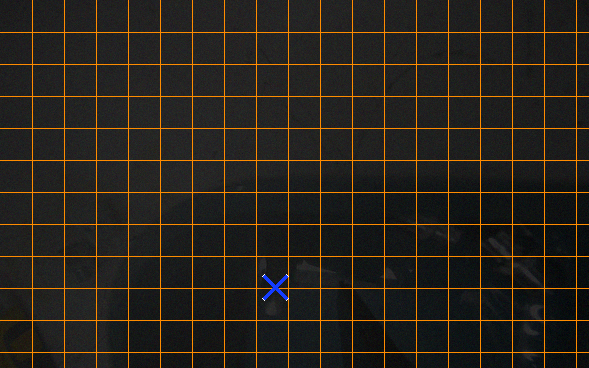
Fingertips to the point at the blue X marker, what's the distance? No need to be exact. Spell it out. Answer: twenty millimetres
